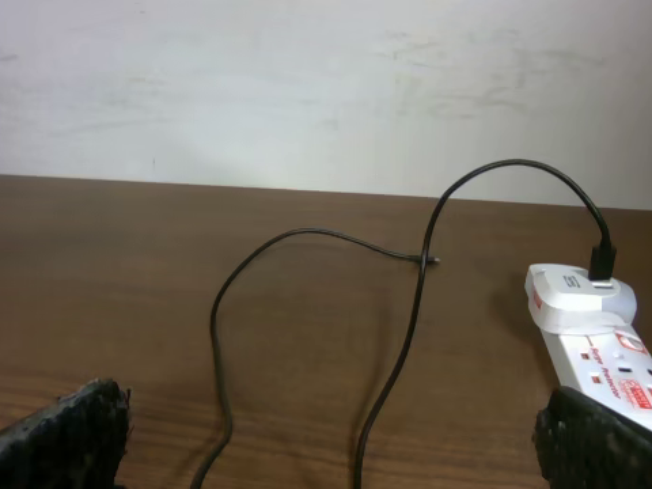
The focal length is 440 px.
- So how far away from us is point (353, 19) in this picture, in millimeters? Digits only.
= 520
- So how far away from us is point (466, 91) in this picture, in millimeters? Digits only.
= 541
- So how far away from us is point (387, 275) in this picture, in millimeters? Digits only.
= 447
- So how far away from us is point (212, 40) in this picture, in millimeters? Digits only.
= 555
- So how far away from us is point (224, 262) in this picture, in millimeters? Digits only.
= 468
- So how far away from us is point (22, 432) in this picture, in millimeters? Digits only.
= 68
